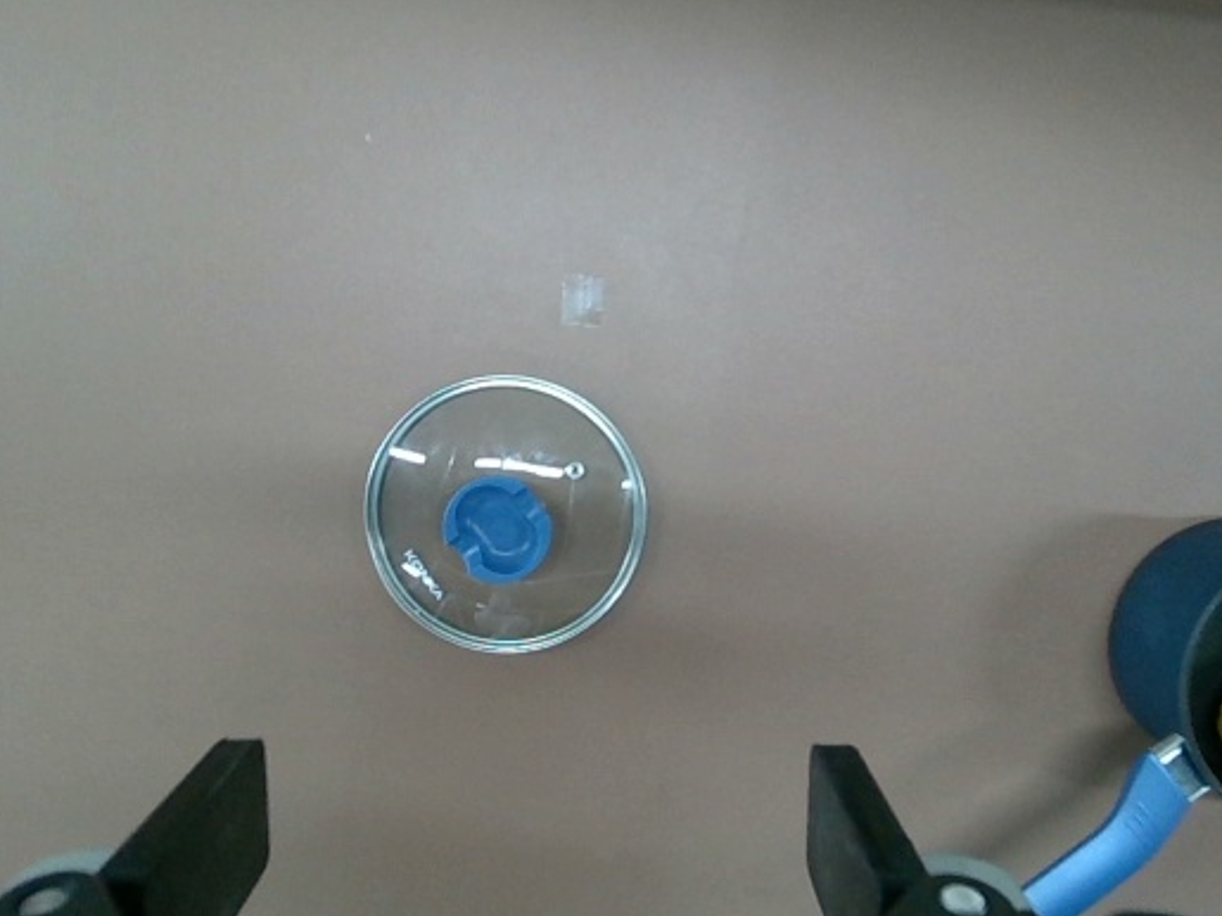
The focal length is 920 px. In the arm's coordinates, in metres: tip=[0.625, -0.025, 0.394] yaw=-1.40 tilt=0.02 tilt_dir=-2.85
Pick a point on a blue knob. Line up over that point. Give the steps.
Blue knob: at (494, 523)
Going straight down, the gripper lands at: (583, 446)
Error right in the picture ≈ -0.051 m
Error up in the picture ≈ -0.035 m
Picture right, in the arm's axes = (cos(yaw), sin(yaw)) = (cos(-1.40), sin(-1.40)) = (0.170, -0.985)
Picture up, in the arm's axes = (-sin(yaw), cos(yaw)) = (0.985, 0.170)
Move = error right × picture right + error up × picture up = -0.051 × (0.170, -0.985) + (-0.035) × (0.985, 0.170) = (-0.043, 0.044) m
Goal = tip + move = (0.625, -0.025) + (-0.043, 0.044) = (0.582, 0.019) m
Length of the move = √((-0.043)² + 0.044²) = 0.062 m
Lined up before moving (within 0.02 m)? 0.062 ≥ 0.02, so no
